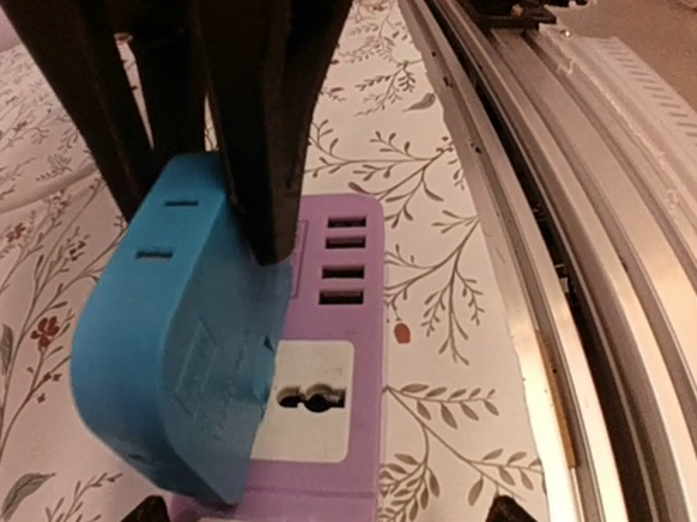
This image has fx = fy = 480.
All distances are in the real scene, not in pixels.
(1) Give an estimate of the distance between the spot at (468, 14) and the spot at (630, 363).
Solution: Just about 328 mm.
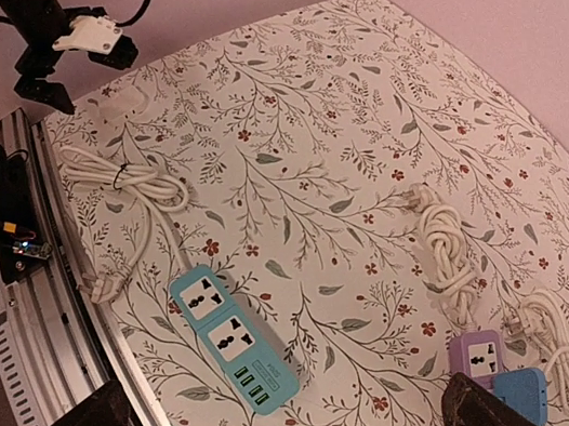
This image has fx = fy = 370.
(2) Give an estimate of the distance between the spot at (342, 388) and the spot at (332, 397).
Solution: Just about 13 mm.
